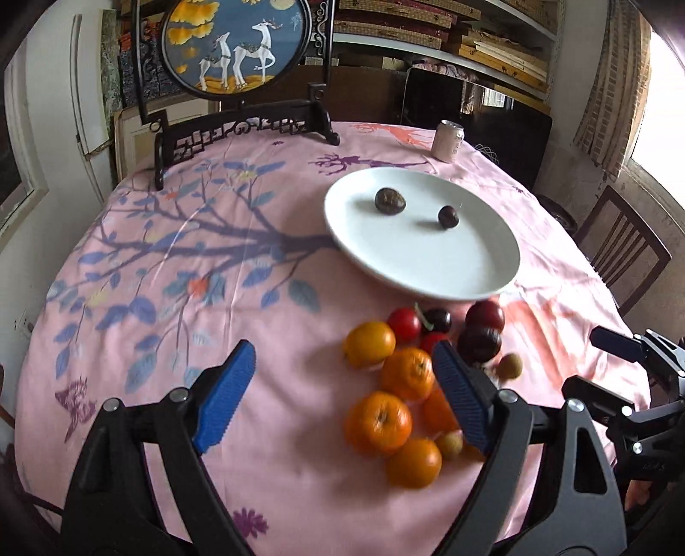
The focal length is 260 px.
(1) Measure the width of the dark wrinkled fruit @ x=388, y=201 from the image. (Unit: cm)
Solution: 4.2
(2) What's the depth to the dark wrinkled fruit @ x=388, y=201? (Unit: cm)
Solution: 33.0
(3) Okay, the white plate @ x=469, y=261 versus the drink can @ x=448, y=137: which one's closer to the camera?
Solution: white plate
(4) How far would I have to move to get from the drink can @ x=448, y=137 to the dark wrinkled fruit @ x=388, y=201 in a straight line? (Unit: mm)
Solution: 307
